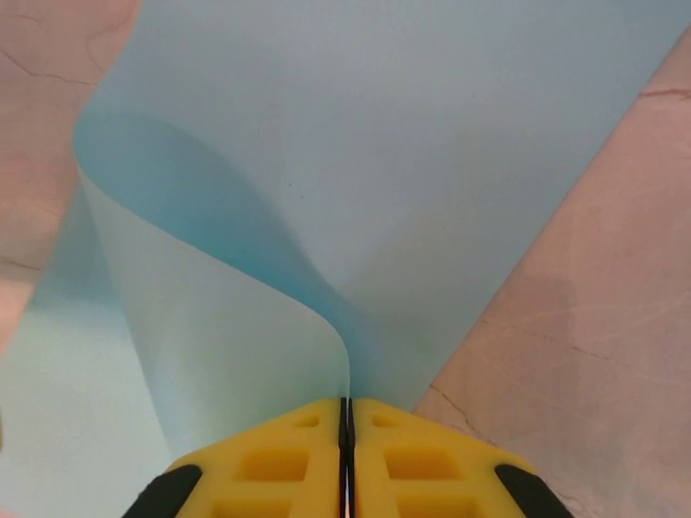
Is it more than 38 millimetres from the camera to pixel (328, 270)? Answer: Yes.
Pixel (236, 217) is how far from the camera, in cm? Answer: 9.5 centimetres.
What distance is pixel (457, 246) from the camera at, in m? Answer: 0.084 metres.
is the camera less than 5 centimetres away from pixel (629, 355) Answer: No.
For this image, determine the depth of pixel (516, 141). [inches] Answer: 3.1 inches.
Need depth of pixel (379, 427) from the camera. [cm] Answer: 7.5 centimetres.
